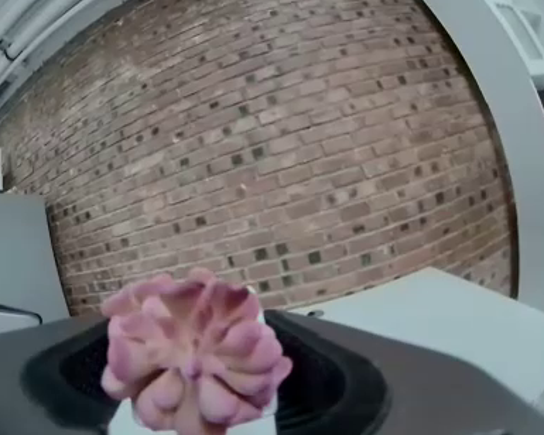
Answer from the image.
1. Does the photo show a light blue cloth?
no
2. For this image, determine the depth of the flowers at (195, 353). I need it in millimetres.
63
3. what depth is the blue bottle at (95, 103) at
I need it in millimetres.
not found
